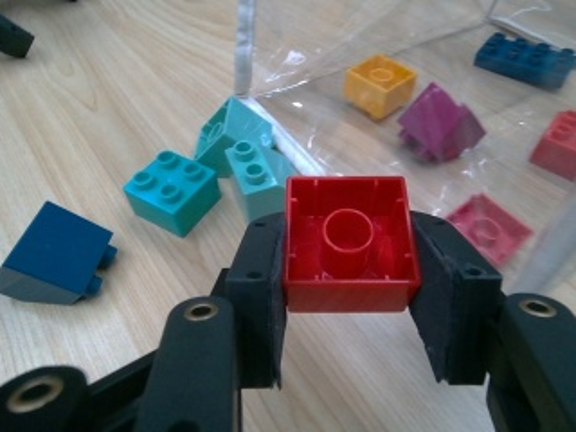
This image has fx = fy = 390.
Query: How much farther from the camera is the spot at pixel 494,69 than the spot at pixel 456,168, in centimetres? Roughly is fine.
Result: 6
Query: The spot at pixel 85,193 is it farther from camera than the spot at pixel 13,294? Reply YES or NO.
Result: YES
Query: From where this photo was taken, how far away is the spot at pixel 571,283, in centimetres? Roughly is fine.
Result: 17
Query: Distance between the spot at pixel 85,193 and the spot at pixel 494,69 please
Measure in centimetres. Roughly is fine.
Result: 28
